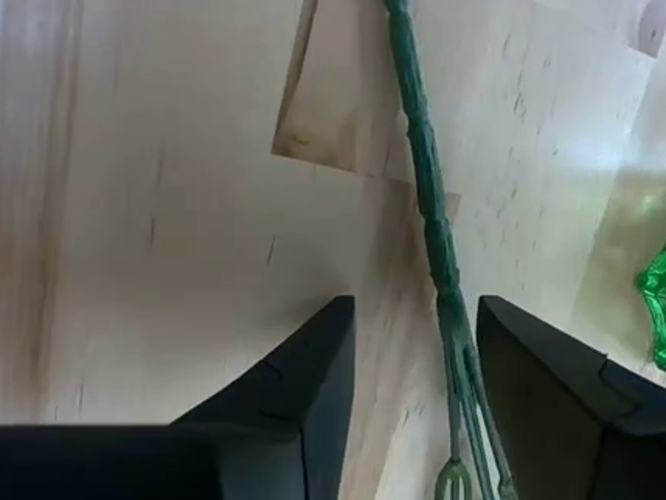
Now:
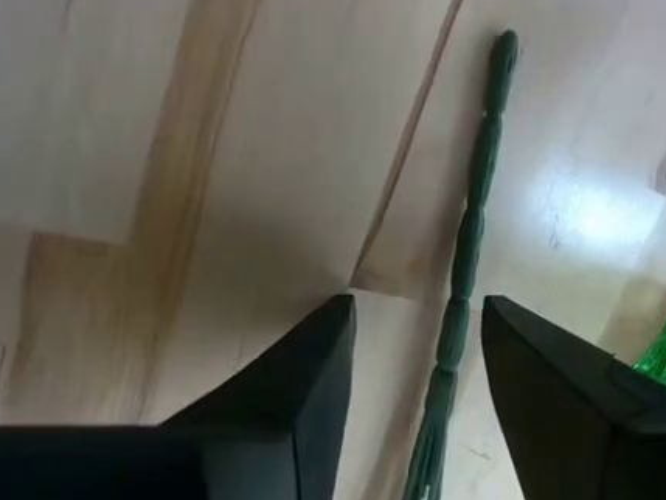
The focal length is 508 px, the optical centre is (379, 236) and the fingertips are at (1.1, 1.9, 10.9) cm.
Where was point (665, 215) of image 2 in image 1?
[657, 81]
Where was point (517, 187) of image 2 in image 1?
[464, 40]
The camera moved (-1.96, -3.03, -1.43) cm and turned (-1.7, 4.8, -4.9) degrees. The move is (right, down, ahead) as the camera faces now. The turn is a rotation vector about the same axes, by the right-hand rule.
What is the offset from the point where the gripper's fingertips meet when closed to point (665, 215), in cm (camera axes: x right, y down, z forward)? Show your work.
Same point in image 1: (657, 81)
Lens distortion: small
With the camera's turn undone = (657, 81) rotated by (1.7, -4.8, 4.9) degrees = (618, 93)
Disparity in y = 93 − 215 = -122 px
Pixels from centre = 93 − 236 = -143 px
Depth = (focal length × move down − pixels from centre × move ahead) ÷ disparity = (508 × (-3.03) − (-143) × (-1.43)) ÷ (-122) = (-1539.24 − 204.49) ÷ (-122) = -1743.73 ÷ (-122) = 14.3 cm
Right of the camera = (x − centre x) × depth ÷ focal length = (665 − 379) × 14.3 ÷ 508 = 8.1 cm
Down from the camera = (y − centre y) × depth ÷ focal length = (215 − 236) × 14.3 ÷ 508 = -0.6 cm
From the fingertips = (right, down, depth) − fingertips = (8.1, -0.6, 14.3) − (1.1, 1.9, 10.9) = (7.0, -2.5, 3.4) cm
Would the fingertips close on that exact spot? no
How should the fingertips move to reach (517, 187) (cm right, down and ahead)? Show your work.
Same point in image 1: (464, 40)
Lens distortion: small
With the camera's turn undone = (464, 40) rotated by (1.7, -4.8, 4.9) degrees = (439, 31)
Disparity in y = 31 − 187 = -156 px
Pixels from centre = 31 − 236 = -205 px
Depth = (focal length × move down − pixels from centre × move ahead) ÷ disparity = (508 × (-3.03) − (-205) × (-1.43)) ÷ (-156) = (-1539.24 − 293.15) ÷ (-156) = -1832.39 ÷ (-156) = 11.7 cm
Right of the camera = (x − centre x) × depth ÷ focal length = (517 − 379) × 11.7 ÷ 508 = 3.2 cm
Down from the camera = (y − centre y) × depth ÷ focal length = (187 − 236) × 11.7 ÷ 508 = -1.1 cm
From the fingertips = (right, down, depth) − fingertips = (3.2, -1.1, 11.7) − (1.1, 1.9, 10.9) = (2.1, -3.0, 0.8) cm
Would the fingertips close on that exact spot? no
